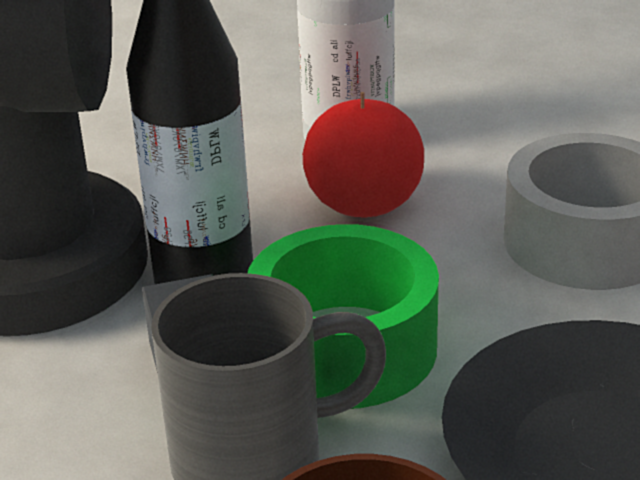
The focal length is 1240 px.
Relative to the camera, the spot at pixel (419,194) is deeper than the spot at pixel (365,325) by 23 cm.
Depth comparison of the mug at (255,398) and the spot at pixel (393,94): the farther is the spot at pixel (393,94).
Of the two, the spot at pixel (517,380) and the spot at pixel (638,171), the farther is the spot at pixel (638,171).
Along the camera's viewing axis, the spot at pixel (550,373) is 64 cm out.
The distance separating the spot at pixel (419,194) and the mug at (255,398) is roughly 30 cm.
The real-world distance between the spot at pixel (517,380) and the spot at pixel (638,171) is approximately 19 cm.
